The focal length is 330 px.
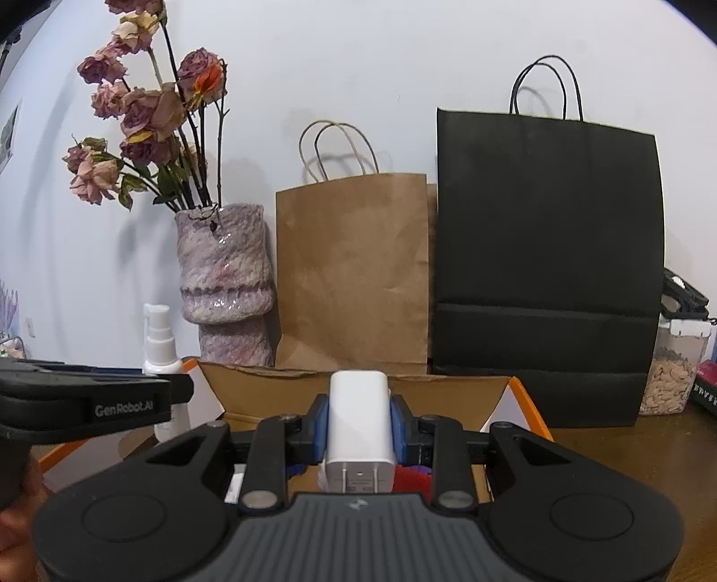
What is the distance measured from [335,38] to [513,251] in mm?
408

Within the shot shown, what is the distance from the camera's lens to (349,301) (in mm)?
385

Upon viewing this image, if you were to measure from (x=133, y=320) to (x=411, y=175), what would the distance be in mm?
650

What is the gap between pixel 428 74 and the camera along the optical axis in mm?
348

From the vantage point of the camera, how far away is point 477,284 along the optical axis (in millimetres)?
305

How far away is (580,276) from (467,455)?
11.13 inches

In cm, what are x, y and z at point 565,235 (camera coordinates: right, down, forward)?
(19.7, -8.4, 26.7)

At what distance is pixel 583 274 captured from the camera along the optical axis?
0.881 ft

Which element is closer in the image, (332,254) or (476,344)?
(476,344)

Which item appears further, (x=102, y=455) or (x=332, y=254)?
(x=332, y=254)

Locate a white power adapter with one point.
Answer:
[358,425]

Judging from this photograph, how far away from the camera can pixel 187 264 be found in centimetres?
37.6

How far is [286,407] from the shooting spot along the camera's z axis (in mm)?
331

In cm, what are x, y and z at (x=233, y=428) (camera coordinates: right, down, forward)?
(-13.5, 11.2, 32.7)

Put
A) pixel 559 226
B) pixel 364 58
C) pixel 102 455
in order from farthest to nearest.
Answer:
pixel 364 58 → pixel 559 226 → pixel 102 455

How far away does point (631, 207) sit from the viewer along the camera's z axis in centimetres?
23.3

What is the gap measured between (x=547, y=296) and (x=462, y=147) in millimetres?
167

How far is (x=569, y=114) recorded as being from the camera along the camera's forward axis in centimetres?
31.0
